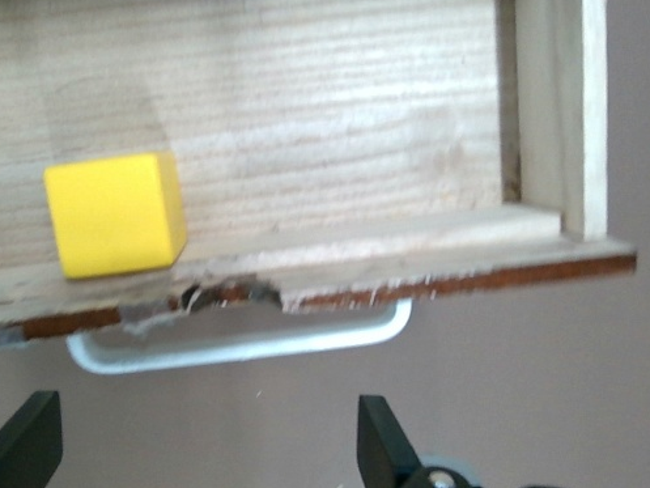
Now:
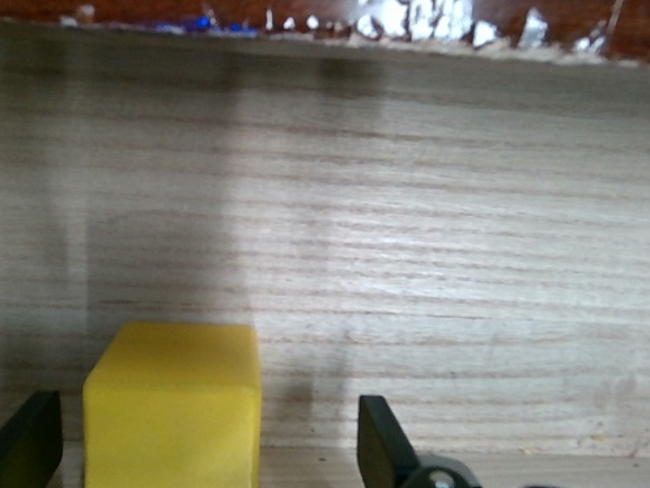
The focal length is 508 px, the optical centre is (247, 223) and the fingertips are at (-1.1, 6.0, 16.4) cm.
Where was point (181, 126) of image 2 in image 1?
[92, 13]
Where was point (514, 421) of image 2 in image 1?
[378, 194]
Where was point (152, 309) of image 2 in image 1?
[98, 150]
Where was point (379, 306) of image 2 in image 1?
[258, 120]
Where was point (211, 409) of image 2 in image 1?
[129, 173]
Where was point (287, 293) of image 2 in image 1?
[190, 122]
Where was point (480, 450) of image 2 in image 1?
[357, 222]
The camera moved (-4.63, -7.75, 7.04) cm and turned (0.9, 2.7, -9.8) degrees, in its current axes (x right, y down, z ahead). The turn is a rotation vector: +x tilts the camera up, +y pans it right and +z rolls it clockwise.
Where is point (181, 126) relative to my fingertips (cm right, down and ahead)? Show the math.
Same point in image 1: (92, 13)
Lens distortion: small
Corrected for the turn = (92, 13) rotated by (-0.9, -2.7, 9.8) degrees = (105, -6)
Shift in y = -6 - 126 = -132 px
Pixels from centre = -6 - 223 = -229 px
Depth = (focal length × move down - pixels from centre × move ahead) / shift = (508 × (-7.75) - (-229) × 7.04) / (-132) = (-3937 - (-1612.16)) / (-132) = -2324.84 / (-132) = 17.6 cm
Right of the camera = (x - centre x) × depth / focal length = (181 - 247) × 17.6 / 508 = -2.3 cm
Down from the camera = (y - centre y) × depth / focal length = (126 - 223) × 17.6 / 508 = -3.4 cm
From the fingertips = (right, down, depth) - fingertips = (-2.3, -3.4, 17.6) - (-1.1, 6.0, 16.4) = (-1.2, -9.4, 1.2) cm
Between the fingers? no
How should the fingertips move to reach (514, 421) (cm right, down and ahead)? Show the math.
Same point in image 1: (378, 194)
Lens distortion: small
Corrected for the turn = (378, 194) rotated by (-0.9, -2.7, 9.8) degrees = (355, 223)
Shift in y = 223 - 421 = -198 px
Pixels from centre = 223 - 223 = 0 px
Depth = (focal length × move down - pixels from centre × move ahead) / shift = (508 × (-7.75) - 0 × 7.04) / (-198) = (-3937 - 0) / (-198) = -3937 / (-198) = 19.9 cm
Right of the camera ≈ 10.6 cm
Down from the camera ≈ 7.9 cm
From the fingertips = (right, down, depth) - fingertips = (10.6, 7.9, 19.9) - (-1.1, 6.0, 16.4) = (11.7, 1.9, 3.5) cm
Between the fingers? no
